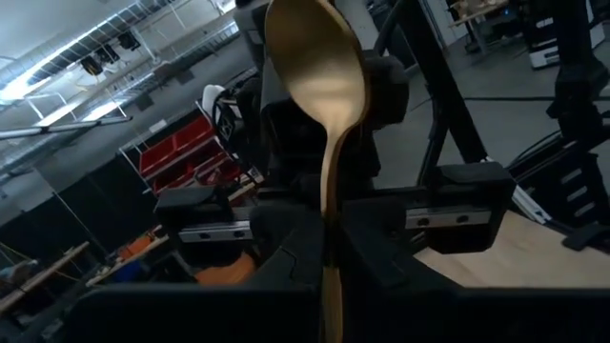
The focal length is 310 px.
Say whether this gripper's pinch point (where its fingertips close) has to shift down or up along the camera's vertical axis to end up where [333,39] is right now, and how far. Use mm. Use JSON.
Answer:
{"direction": "up", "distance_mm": 64}

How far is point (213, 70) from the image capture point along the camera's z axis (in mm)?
4522

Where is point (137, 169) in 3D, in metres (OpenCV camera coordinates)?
(-2.214, -0.067, 4.016)

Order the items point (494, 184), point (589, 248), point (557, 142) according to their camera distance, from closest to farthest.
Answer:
point (494, 184) → point (589, 248) → point (557, 142)

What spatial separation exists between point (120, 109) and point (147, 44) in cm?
97.8

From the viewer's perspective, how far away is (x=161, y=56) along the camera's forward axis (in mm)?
4227

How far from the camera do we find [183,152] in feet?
11.959

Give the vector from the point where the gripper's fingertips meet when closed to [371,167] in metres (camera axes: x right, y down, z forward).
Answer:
(0.026, -0.023, 0.062)

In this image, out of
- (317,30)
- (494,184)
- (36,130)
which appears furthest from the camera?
(36,130)

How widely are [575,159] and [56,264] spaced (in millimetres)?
4237

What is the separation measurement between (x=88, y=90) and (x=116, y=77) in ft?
1.346

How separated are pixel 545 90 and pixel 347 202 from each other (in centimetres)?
368.1

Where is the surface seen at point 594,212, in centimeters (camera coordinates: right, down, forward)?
(59.9, 8.1, 63.6)

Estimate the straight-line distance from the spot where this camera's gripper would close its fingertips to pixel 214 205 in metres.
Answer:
0.082

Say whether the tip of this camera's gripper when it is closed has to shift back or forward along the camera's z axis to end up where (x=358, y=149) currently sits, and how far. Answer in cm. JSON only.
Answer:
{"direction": "forward", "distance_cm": 5.4}

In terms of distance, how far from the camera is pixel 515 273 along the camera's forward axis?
1.573ft

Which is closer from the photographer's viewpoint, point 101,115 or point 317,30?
point 317,30

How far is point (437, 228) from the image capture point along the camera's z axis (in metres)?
0.175

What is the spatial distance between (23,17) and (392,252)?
175.23 inches

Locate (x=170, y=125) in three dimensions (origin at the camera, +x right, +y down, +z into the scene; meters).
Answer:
(-1.913, -0.685, 4.299)

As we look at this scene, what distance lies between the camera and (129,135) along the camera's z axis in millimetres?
4300

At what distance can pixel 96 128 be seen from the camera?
424.4cm

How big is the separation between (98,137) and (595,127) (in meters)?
5.035

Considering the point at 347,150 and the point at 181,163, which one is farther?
the point at 181,163

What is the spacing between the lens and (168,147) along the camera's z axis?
364.1 cm

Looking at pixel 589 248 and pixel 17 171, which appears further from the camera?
pixel 17 171

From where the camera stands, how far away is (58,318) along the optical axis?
3007mm
